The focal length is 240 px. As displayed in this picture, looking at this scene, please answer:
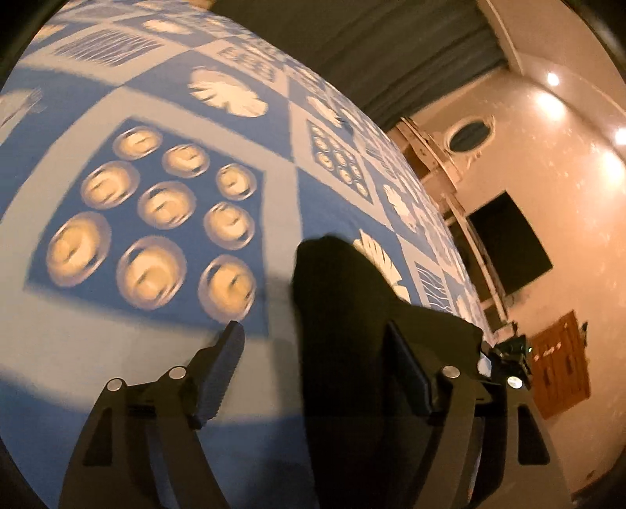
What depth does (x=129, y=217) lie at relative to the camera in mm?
115

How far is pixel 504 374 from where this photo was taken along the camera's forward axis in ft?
0.853

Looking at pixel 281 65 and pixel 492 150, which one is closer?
pixel 281 65

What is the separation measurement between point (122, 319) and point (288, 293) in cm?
11.8

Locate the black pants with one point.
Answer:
(340, 313)

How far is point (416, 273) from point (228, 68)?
538mm

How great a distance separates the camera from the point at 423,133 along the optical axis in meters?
2.575

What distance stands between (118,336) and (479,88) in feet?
13.502

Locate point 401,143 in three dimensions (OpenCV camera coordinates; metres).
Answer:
(1.082, -1.471, 2.563)

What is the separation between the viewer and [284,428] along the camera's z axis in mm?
119

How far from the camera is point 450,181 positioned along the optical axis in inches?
84.70

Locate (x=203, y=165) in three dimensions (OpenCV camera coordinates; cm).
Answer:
(-9.5, -8.3, 18.0)

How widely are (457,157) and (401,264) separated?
2.800 metres

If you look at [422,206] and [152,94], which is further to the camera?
[422,206]

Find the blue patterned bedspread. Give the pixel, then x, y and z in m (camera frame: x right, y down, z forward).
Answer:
(157, 98), at (-0.169, -0.177, 0.172)

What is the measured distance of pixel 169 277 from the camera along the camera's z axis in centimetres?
12.1

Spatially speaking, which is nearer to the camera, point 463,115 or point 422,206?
point 422,206

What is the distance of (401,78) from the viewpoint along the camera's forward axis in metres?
2.183

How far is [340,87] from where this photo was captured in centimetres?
228.9
